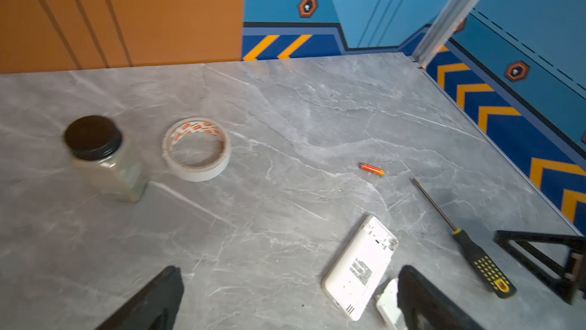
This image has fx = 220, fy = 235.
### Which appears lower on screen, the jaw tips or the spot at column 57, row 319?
The spot at column 57, row 319

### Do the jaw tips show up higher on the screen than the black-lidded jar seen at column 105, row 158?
No

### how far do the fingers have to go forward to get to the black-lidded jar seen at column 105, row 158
~13.1 cm

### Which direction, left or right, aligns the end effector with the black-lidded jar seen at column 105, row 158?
Left

